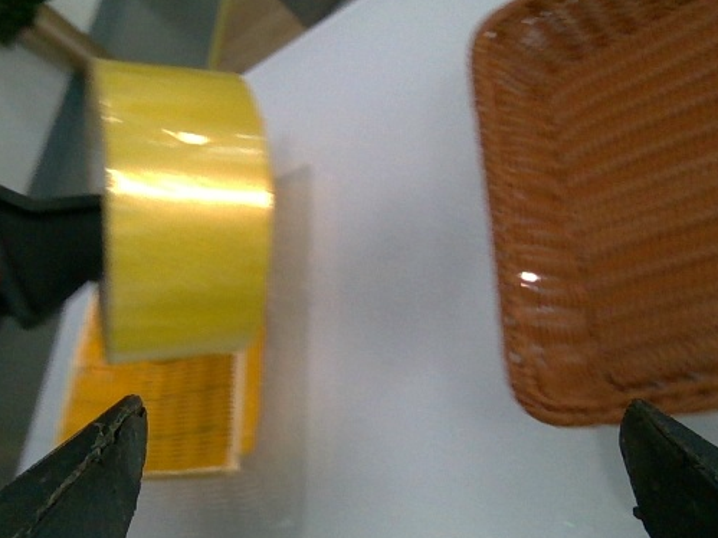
1. Is it more than 400mm from the camera to the tape at (x=182, y=222)? Answer yes or no.
No
2. which one closer to camera, the basket at (x=653, y=193) or the spot at pixel (x=118, y=521)?
The spot at pixel (x=118, y=521)
3. Quick one: depth of the spot at pixel (x=546, y=72)? In millimeters, please.
Approximately 475mm
4. Could you estimate how far the spot at pixel (x=524, y=409) is from the camera? In millimeters, please.
Approximately 321mm
5. Which one is closer to the lens, the spot at pixel (x=469, y=446) or the spot at pixel (x=456, y=248), in this image?
The spot at pixel (x=469, y=446)
